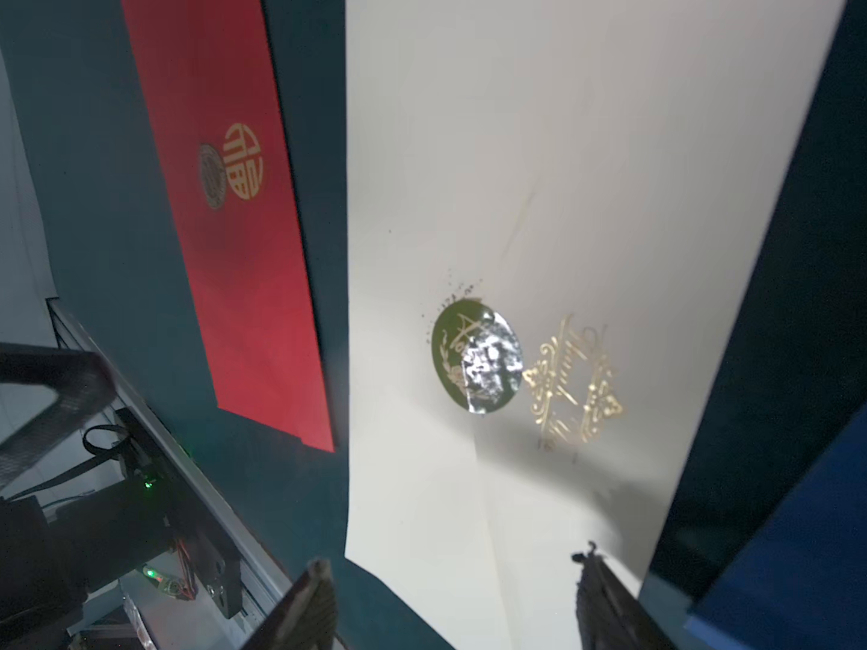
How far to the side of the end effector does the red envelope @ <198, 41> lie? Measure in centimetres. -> Left: 10 centimetres
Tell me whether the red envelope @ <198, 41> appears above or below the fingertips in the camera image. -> Above
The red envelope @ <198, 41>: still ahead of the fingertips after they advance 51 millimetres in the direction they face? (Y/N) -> Y
